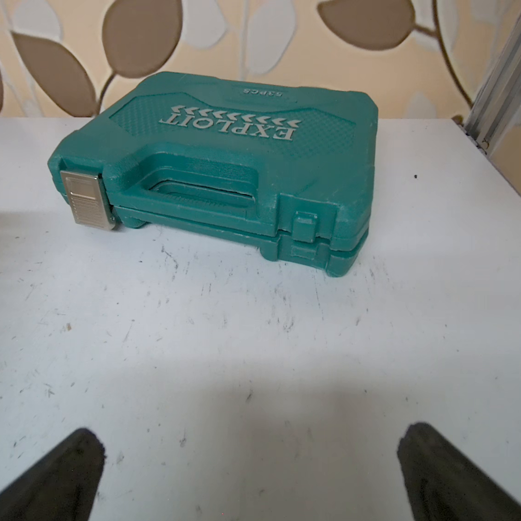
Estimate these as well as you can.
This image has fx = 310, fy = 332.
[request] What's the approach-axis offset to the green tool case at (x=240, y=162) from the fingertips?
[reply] 0.172 metres
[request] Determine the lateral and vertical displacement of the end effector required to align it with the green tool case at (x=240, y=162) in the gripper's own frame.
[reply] 0.005 metres left, 0.054 metres up
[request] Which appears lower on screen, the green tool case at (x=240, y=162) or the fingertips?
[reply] the fingertips
